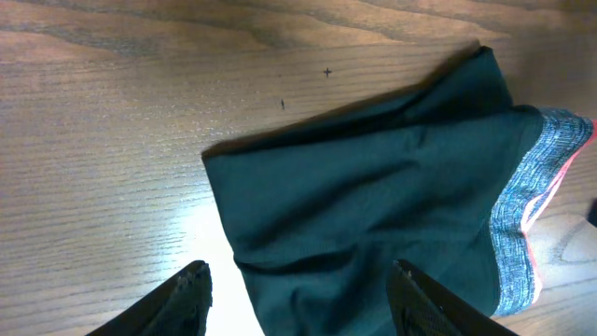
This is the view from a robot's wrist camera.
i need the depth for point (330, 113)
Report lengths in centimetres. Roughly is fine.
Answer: About 21 cm.
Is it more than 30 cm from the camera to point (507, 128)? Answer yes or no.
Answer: No.
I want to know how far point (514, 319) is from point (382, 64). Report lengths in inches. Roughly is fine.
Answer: About 11 in.
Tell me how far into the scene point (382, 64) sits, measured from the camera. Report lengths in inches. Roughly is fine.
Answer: About 9 in.
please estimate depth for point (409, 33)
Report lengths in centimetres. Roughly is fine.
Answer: About 22 cm.
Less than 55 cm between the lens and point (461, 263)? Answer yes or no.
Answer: Yes.
